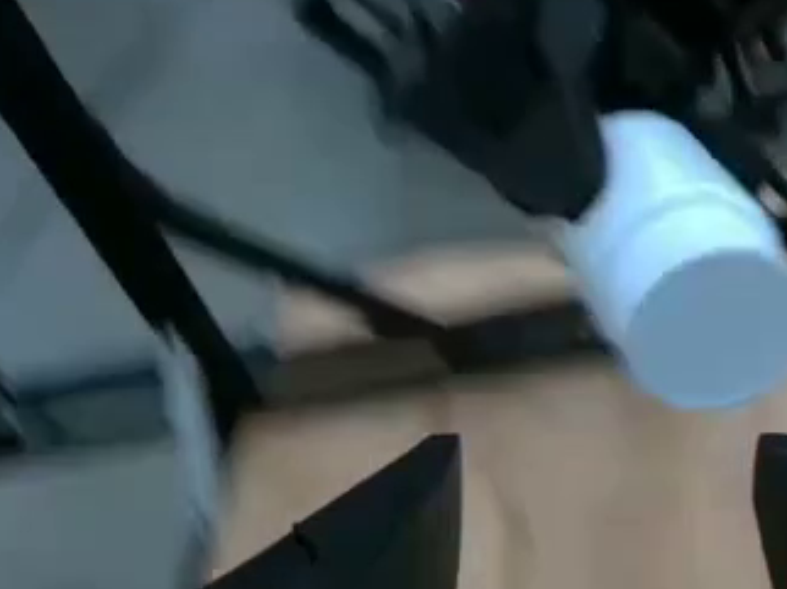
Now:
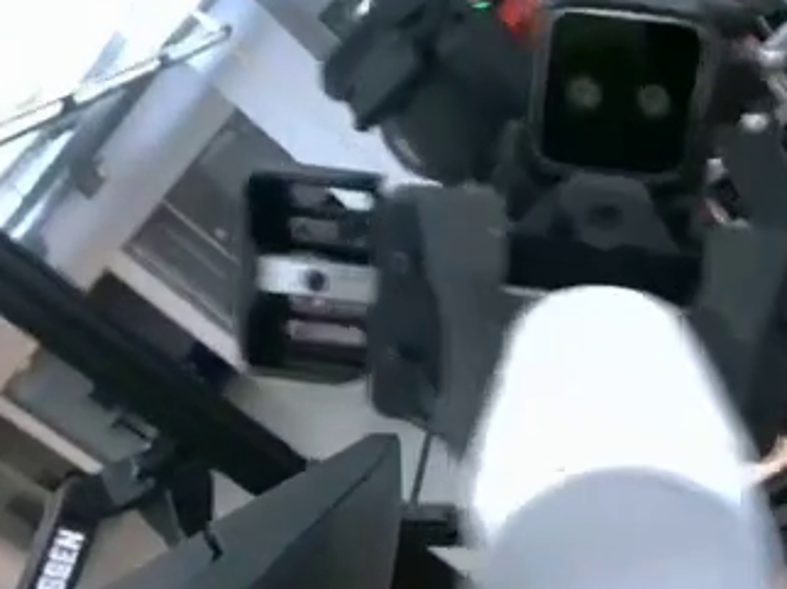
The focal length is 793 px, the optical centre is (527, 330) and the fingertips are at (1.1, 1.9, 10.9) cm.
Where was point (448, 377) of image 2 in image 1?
[522, 129]
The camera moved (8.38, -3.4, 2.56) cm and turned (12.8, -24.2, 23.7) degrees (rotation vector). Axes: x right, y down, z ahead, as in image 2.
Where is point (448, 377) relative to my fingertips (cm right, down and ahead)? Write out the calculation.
In image 1: (522, 129)
Lens distortion: small
With the camera's turn undone = (522, 129) rotated by (-12.8, 24.2, -23.7) degrees = (812, 248)
Parallax in x = 812 - 448 = 364 px
Pixels from centre = 812 - 527 = 285 px
Depth = (focal length * move right - pixels from centre * move ahead) / parallax = (793 * 8.38 - 285 * 2.56) / 364 = (6645.34 - 729.6) / 364 = 5915.74 / 364 = 16.3 cm
Right of the camera = (x - centre x) * depth / focal length = (448 - 527) * 16.3 / 793 = -1.6 cm
Down from the camera = (y - centre y) * depth / focal length = (377 - 330) * 16.3 / 793 = 1.0 cm
From the fingertips = (right, down, depth) - fingertips = (-1.6, 1.0, 16.3) - (1.1, 1.9, 10.9) = (-2.7, -0.9, 5.4) cm
Would the fingertips close on that exact spot? no
